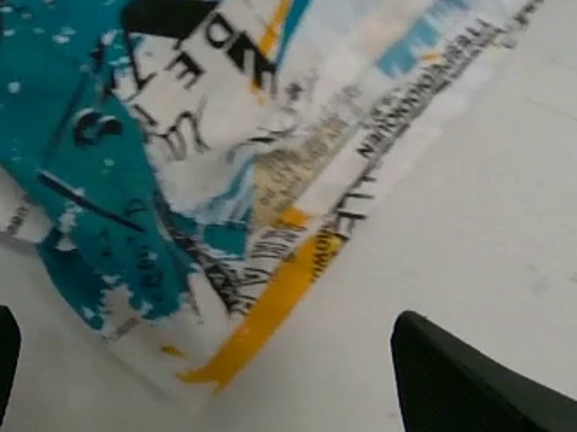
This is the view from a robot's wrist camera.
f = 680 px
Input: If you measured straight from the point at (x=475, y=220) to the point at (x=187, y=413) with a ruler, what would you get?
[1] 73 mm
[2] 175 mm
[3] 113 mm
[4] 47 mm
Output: [3]
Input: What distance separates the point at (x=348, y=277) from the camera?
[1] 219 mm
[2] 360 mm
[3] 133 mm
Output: [1]
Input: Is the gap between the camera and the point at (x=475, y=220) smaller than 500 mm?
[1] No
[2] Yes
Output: [2]
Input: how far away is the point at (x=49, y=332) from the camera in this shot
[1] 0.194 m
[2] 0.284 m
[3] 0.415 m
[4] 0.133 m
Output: [1]
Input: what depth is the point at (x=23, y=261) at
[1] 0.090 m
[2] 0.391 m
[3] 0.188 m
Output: [3]
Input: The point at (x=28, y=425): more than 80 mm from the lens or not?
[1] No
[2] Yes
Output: [2]
